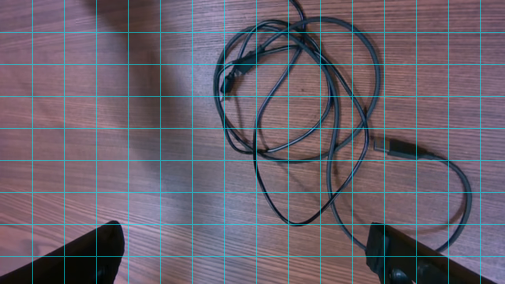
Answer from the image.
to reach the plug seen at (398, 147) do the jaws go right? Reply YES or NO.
YES.
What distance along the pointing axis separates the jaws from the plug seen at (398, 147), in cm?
13.4 cm.
